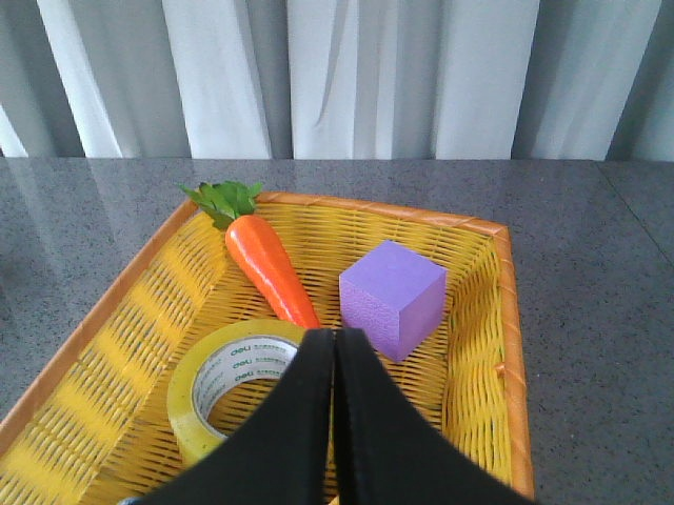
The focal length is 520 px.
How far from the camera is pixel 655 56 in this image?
608mm

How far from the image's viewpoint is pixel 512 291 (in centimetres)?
38.7

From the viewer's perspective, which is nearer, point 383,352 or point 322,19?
point 383,352

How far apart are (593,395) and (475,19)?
0.381 metres

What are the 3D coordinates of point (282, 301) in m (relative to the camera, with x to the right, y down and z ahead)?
(-0.041, 0.049, 0.419)

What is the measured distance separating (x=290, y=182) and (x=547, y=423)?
384 mm

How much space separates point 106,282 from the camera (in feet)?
1.624

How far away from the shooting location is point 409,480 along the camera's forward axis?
0.060 metres

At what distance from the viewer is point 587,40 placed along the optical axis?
566 mm

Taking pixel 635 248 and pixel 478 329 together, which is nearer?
pixel 478 329

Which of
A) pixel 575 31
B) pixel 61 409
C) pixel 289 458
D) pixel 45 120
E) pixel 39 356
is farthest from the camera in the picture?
pixel 45 120

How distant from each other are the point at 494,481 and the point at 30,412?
1.044ft

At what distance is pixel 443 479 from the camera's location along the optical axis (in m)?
0.061

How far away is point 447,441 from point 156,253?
1.247ft

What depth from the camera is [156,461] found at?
34.8 centimetres

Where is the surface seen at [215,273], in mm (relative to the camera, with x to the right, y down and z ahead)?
(-108, 30, 473)

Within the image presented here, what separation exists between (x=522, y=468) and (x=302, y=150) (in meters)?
0.469

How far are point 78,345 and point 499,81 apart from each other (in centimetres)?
50.1

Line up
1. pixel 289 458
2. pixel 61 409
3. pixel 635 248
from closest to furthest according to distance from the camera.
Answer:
pixel 289 458 < pixel 61 409 < pixel 635 248

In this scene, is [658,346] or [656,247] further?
[656,247]

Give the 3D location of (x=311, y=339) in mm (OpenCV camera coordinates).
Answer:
(-5, 20, 105)

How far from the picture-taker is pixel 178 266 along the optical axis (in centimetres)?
43.5

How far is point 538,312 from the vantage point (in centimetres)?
45.9
